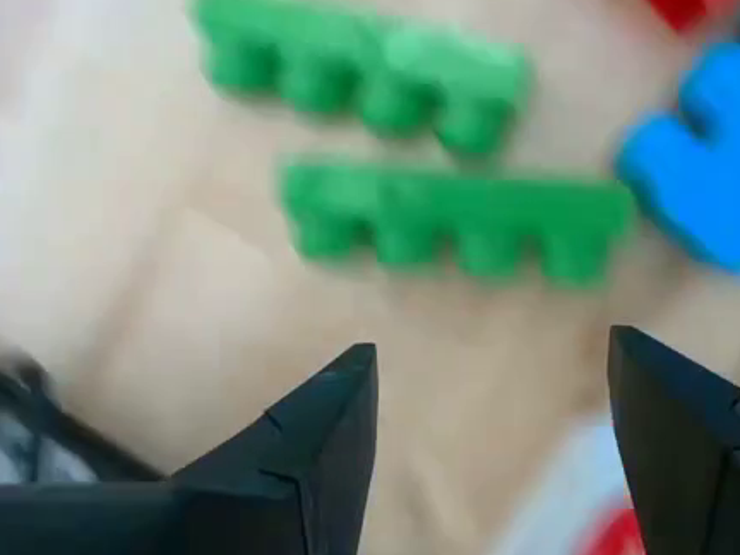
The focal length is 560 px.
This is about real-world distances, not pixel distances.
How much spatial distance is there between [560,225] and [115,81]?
0.618 feet

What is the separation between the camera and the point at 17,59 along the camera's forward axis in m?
0.243

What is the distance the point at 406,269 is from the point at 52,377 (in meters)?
0.170

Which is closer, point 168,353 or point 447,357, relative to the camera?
point 447,357

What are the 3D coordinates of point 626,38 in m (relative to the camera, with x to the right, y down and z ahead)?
(0.094, -0.088, 0.196)

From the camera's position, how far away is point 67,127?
0.242 meters

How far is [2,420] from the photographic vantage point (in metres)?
0.245

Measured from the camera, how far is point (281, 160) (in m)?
0.226

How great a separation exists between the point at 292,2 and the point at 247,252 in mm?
97

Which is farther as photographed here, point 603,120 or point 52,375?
point 52,375

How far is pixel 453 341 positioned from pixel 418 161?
0.073 meters

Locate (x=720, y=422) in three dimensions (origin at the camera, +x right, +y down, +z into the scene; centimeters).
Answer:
(4.1, 1.7, 6.2)

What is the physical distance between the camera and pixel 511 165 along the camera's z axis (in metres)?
0.209

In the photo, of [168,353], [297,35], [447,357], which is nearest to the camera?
[297,35]

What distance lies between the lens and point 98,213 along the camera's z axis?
244 mm

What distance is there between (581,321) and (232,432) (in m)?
0.154

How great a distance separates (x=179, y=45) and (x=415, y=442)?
0.619 feet

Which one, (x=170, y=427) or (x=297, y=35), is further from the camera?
(x=170, y=427)

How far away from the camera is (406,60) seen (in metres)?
0.181

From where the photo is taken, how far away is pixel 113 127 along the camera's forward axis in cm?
23.8

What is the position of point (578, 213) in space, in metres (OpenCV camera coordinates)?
(0.068, -0.021, 0.177)

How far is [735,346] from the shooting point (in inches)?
7.91

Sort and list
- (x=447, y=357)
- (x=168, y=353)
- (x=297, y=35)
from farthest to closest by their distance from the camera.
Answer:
(x=168, y=353) > (x=447, y=357) > (x=297, y=35)
